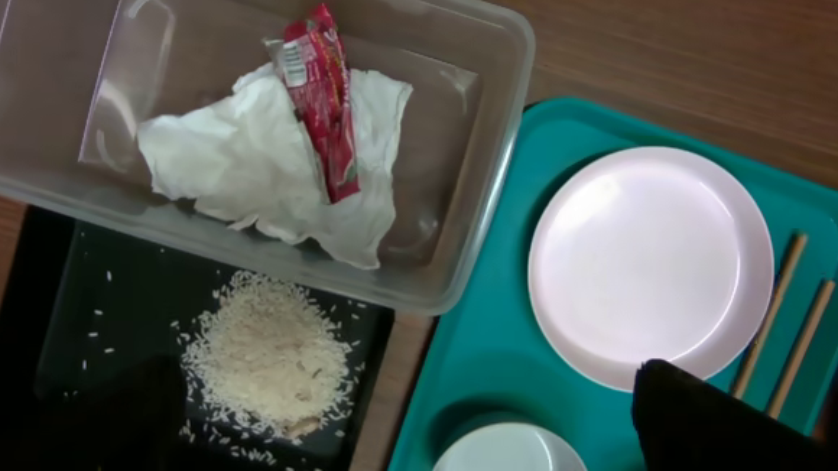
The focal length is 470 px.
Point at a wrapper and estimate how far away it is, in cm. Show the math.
Position in the image: (321, 96)
Opposite edges: (296, 20), (360, 189)
Size in the image = sqrt((360 - 296)^2 + (189 - 20)^2) = 181 px
Physical size ≈ 13.2 cm
Distance = focal length * physical size / size in the image = 470 * 13.2 / 181 = 34.3 cm
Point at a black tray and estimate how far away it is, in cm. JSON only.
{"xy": [35, 283], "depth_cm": 35.1}
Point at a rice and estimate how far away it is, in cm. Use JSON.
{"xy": [268, 356], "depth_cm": 36.5}
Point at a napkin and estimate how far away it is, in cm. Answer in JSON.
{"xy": [260, 168], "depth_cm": 34.7}
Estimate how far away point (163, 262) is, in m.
0.366
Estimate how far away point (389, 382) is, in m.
0.375
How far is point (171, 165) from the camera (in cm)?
34.6
